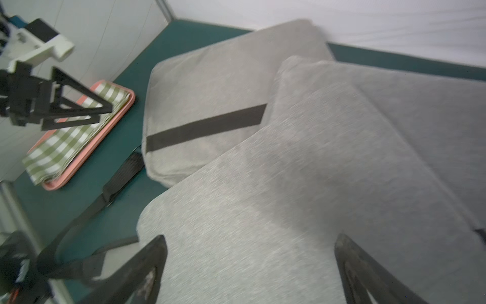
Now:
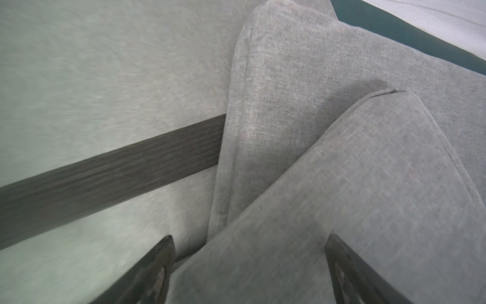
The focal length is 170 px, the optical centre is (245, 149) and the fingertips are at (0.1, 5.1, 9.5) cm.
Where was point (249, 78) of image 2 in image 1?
[277, 87]
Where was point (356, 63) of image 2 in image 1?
[329, 76]
